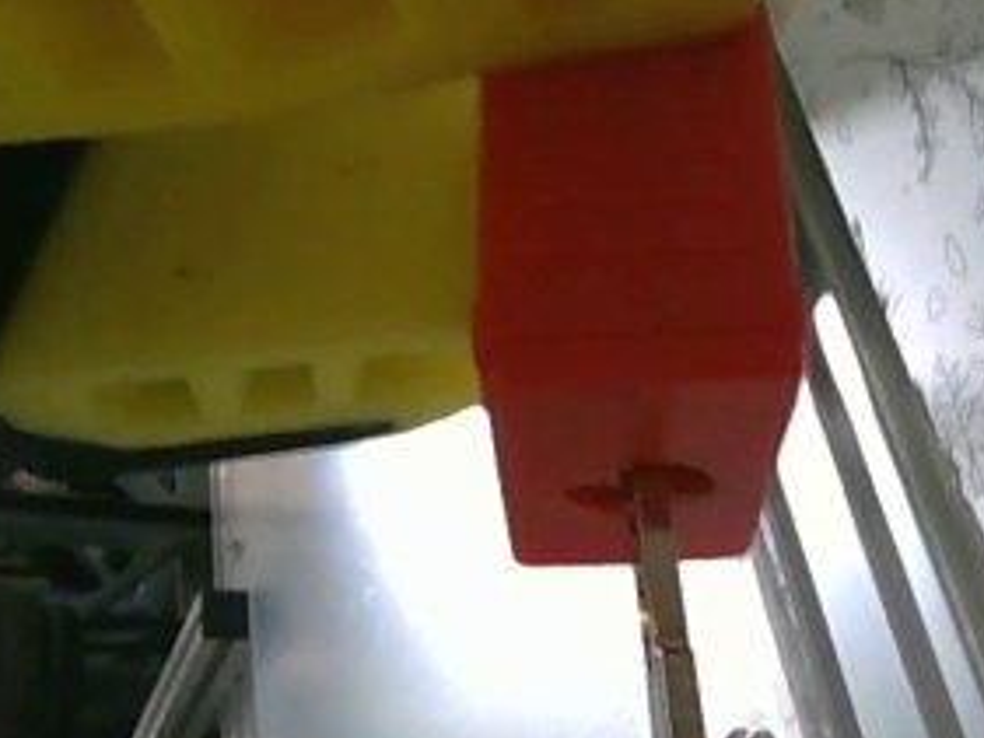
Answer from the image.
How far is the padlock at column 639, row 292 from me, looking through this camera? Roughly 82 millimeters.
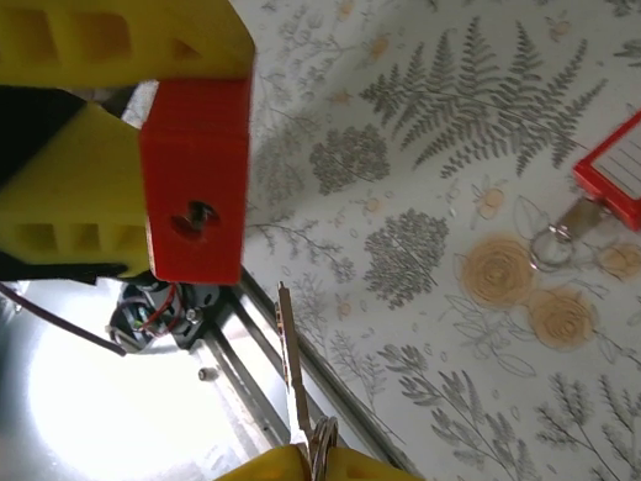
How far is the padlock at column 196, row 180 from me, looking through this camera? Roughly 93 millimeters.
